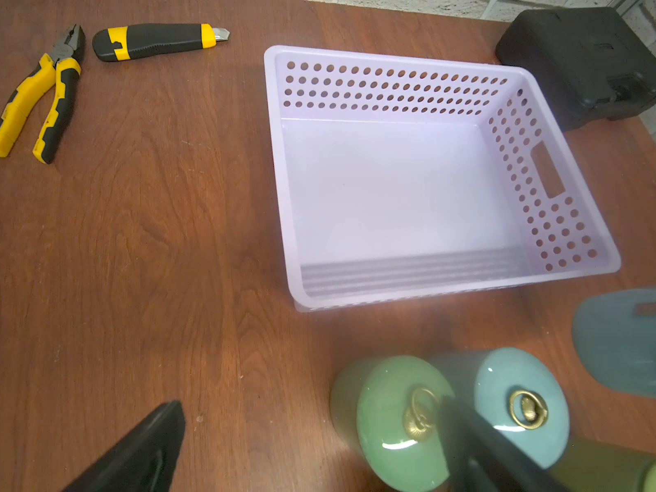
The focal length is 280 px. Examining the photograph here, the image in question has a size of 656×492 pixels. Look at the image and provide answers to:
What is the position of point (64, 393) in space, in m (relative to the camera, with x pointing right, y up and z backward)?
(-0.217, -0.113, -0.211)

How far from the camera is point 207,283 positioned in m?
0.267

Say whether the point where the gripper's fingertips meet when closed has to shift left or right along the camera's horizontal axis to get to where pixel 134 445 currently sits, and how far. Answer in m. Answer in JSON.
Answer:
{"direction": "left", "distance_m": 0.045}

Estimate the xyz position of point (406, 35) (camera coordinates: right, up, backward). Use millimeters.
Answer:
(130, 329, -476)

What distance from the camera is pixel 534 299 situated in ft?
1.156

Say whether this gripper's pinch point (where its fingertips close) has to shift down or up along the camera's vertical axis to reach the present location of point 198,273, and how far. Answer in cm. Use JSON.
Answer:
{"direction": "up", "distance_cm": 2.7}

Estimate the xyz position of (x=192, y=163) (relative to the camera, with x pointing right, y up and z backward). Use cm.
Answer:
(-15.5, 8.7, -30.7)

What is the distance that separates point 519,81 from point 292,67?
294 millimetres

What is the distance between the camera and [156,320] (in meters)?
0.246

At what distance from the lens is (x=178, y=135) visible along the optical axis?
0.315m

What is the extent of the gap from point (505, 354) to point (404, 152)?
0.255m

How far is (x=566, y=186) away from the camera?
0.333 metres

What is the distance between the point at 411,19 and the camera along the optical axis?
0.494 metres

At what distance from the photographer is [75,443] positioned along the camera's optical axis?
0.665 feet

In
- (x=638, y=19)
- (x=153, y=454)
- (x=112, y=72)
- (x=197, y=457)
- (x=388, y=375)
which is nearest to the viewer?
(x=153, y=454)

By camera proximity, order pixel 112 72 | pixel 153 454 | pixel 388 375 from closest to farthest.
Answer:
pixel 153 454 < pixel 388 375 < pixel 112 72

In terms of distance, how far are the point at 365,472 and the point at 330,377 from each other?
0.080 meters

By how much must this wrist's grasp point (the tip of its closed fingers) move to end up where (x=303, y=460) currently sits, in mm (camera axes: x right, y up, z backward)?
(-17, -124, -144)

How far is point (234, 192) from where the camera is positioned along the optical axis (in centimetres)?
30.7

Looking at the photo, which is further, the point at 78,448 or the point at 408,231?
the point at 408,231

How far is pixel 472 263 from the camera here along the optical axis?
0.346m

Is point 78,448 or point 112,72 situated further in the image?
point 112,72

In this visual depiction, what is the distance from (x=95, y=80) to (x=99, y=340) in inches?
11.16

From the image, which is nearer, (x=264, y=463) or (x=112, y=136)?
(x=264, y=463)

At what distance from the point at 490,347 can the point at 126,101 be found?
1.622 feet

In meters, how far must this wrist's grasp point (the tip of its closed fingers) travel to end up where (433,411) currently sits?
0.127

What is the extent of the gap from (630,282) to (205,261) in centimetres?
54.8
